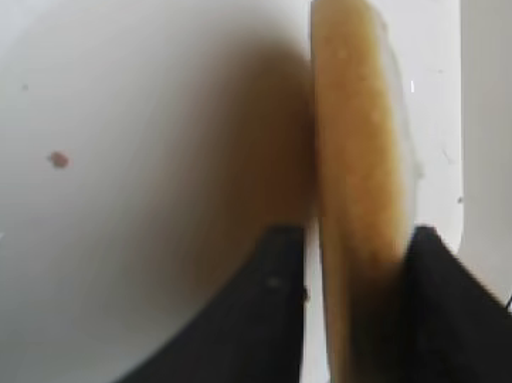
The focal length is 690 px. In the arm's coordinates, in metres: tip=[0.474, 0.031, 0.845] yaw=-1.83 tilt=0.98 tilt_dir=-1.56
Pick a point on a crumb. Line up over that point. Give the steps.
Crumb: at (60, 162)
Going straight down, the gripper lands at: (141, 223)
Gap right in the picture ≈ -0.018 m
Gap up in the picture ≈ 0.017 m
Picture right, in the arm's axes = (cos(yaw), sin(yaw)) = (cos(-1.83), sin(-1.83)) = (-0.256, -0.967)
Picture up, in the arm's axes = (-sin(yaw), cos(yaw)) = (0.967, -0.256)
Move = gap right × picture right + gap up × picture up = -0.018 × (-0.256, -0.967) + 0.017 × (0.967, -0.256) = (0.021, 0.013) m
Goal = tip + move = (0.474, 0.031) + (0.021, 0.013) = (0.495, 0.044) m
Length of the move = √(0.021² + 0.013²) = 0.025 m
Lined up to begin with (within 0.02 m)? 0.025 ≥ 0.02, so no
